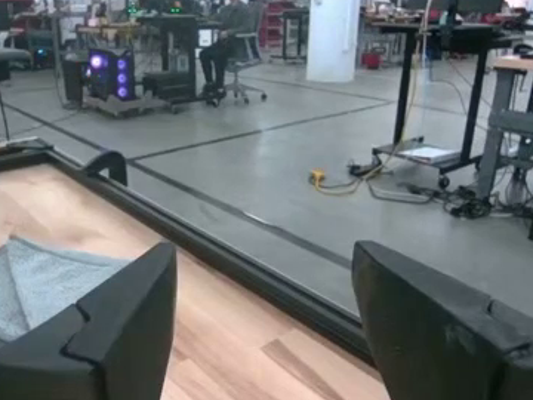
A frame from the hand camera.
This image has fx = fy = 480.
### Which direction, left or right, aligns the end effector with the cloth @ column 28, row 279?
left

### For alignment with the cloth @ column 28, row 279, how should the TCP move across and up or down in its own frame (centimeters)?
18.0 left, then 17.9 down

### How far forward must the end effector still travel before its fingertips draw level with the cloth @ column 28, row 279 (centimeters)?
26.9

